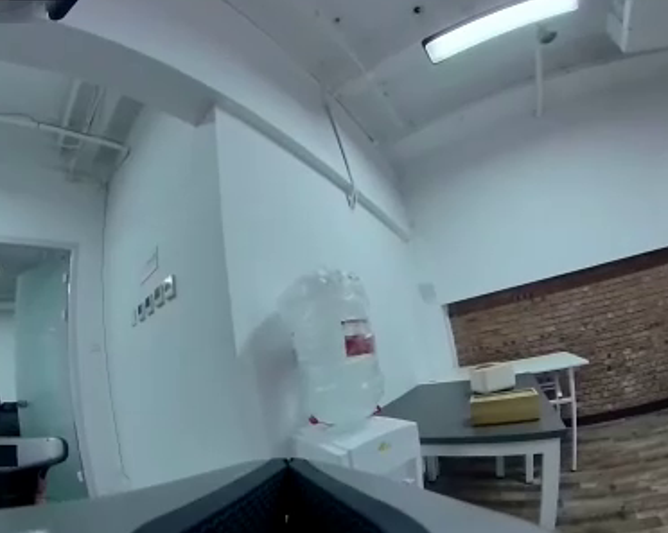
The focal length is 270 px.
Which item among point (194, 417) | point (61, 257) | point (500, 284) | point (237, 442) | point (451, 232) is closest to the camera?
point (237, 442)

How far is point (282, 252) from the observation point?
40.95 inches

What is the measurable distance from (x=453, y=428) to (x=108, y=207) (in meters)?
2.98

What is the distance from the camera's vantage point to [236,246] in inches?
33.13

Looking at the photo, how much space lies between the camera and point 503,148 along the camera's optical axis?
261.0 cm

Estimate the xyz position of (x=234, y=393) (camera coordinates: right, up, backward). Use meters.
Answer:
(-0.282, -0.356, -0.674)

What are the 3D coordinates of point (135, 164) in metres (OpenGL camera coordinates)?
(-1.339, 0.793, -1.626)

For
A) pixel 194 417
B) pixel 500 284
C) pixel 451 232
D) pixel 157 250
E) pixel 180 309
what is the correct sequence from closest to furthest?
1. pixel 194 417
2. pixel 180 309
3. pixel 157 250
4. pixel 500 284
5. pixel 451 232

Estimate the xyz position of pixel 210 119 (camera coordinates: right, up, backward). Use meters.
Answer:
(-0.474, 0.623, -1.024)

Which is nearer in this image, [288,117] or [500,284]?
[288,117]

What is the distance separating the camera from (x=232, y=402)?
0.67 metres

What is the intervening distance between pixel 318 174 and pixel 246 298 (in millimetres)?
1027

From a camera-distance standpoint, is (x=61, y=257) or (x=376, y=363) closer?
(x=376, y=363)

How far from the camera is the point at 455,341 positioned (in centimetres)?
263.1

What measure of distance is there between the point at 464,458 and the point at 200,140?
2.77m

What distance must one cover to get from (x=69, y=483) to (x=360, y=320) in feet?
8.18

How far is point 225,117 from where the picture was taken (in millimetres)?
1059

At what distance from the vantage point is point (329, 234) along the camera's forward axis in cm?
141.8

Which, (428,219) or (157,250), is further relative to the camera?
(428,219)

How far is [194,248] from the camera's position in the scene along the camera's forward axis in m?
0.91

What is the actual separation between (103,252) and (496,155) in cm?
383.1

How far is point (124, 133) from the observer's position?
213.3 centimetres

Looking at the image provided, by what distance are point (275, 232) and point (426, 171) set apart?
251.0 centimetres
